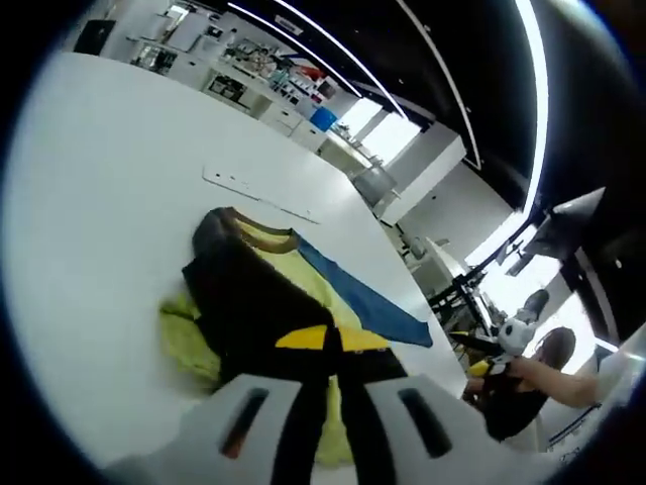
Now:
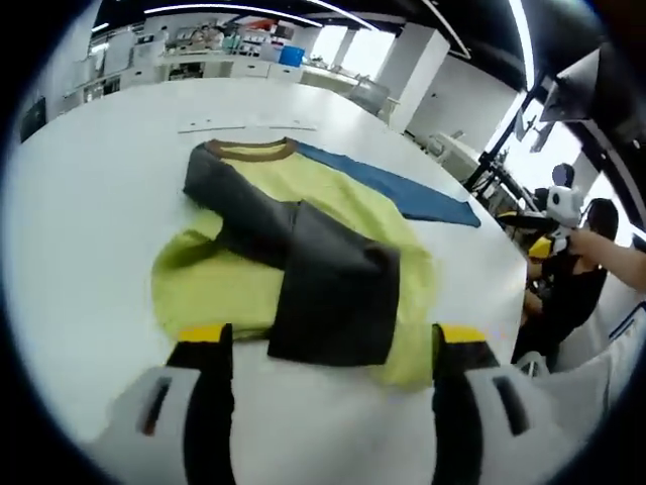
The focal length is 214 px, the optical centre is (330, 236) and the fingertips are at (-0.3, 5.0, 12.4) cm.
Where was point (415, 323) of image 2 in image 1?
[338, 430]
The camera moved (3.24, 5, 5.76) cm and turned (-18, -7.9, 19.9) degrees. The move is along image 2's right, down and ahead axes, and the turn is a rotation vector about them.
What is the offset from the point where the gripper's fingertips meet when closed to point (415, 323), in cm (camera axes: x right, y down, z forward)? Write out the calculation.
In image 1: (338, 430)
Lens distortion: too large to triangulate
Estimated depth: about 14.1 cm
Right of the camera: about 6.3 cm
Down from the camera: about 6.5 cm
From the fingertips = (right, down, depth) - fingertips = (6.3, 6.5, 14.1) - (-0.3, 5.0, 12.4) = (6.6, 1.5, 1.7) cm
Between the fingers? no
